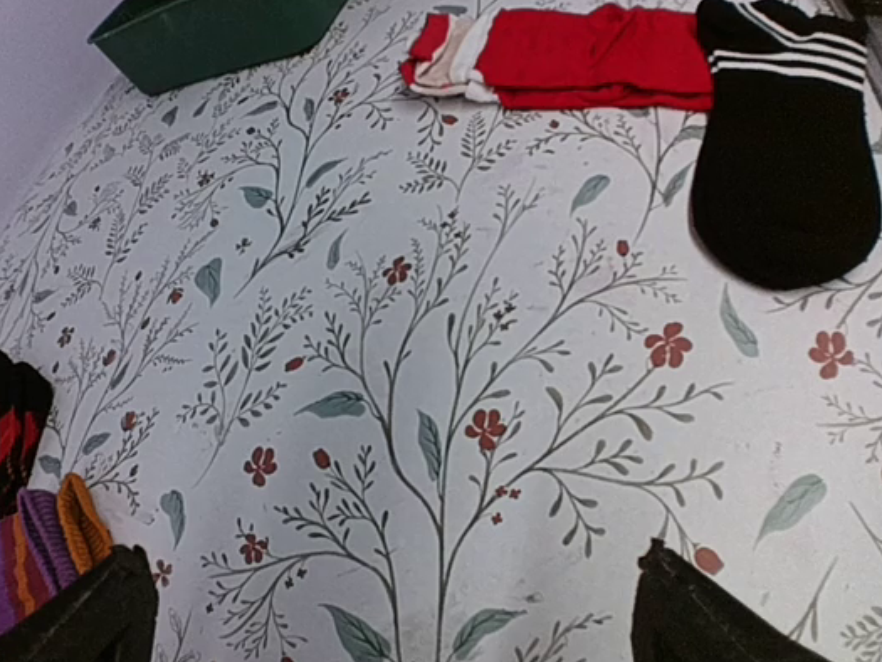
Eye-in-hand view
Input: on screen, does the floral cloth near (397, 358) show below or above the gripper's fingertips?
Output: above
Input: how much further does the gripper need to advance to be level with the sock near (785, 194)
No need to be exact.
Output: 5 in
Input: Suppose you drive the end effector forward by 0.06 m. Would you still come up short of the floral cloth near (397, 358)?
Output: yes
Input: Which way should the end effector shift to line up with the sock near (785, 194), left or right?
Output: right
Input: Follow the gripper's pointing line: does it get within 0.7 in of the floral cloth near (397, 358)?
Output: no
